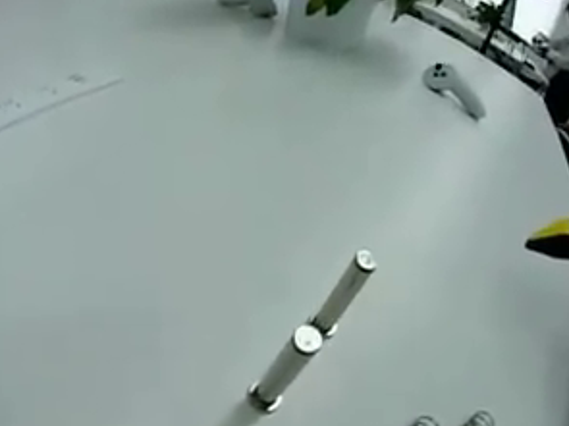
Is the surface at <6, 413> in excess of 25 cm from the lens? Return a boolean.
false
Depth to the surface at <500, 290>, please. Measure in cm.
30.9 cm
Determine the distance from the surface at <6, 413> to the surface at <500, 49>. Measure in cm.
309.6 cm
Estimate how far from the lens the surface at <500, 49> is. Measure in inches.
94.7 in
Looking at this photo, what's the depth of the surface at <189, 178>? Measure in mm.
289 mm
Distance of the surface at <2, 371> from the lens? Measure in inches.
5.7 in
